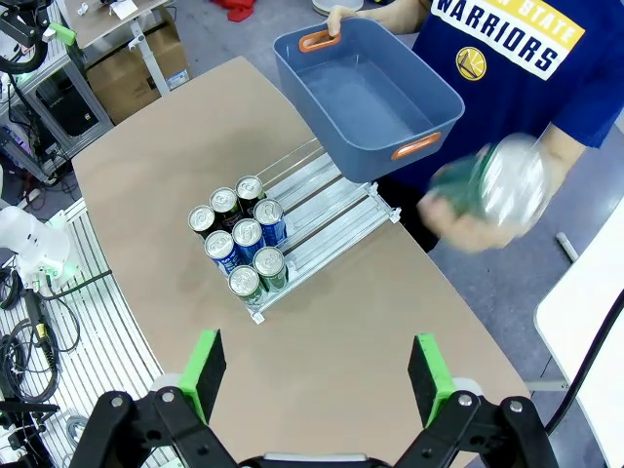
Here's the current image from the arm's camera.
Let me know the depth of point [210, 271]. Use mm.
720 millimetres
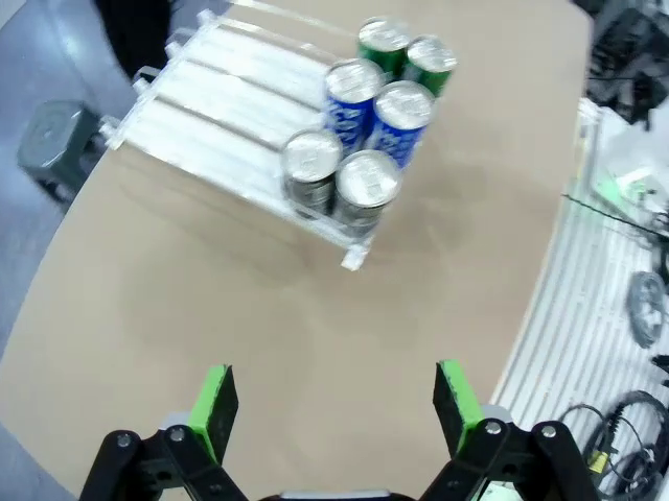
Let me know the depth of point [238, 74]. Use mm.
469 millimetres
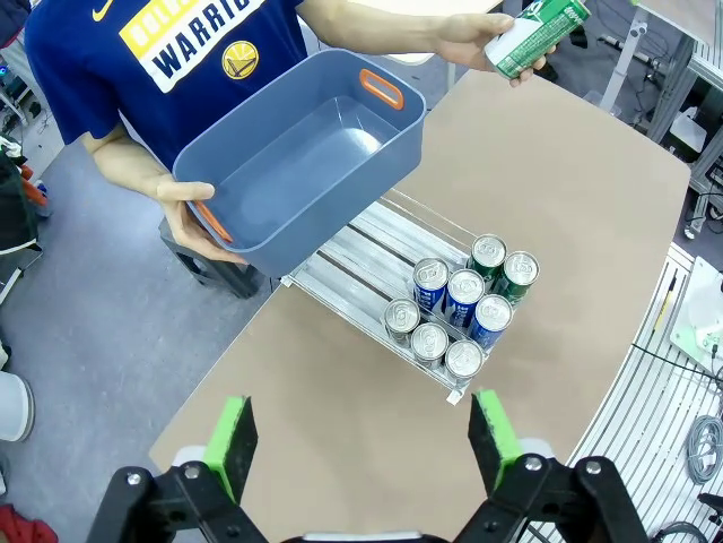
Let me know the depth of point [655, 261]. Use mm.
657 millimetres
